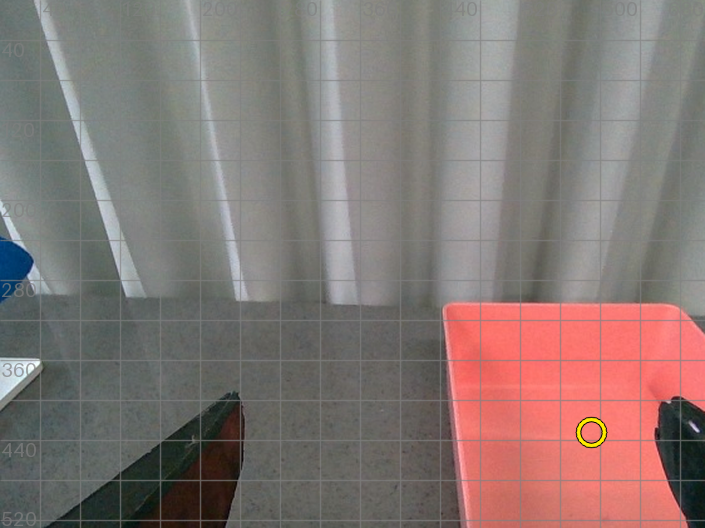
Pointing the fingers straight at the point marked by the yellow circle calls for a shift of 17.5 centimetres right and 28.5 centimetres down.
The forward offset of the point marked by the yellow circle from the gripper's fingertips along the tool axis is 27.9 centimetres.
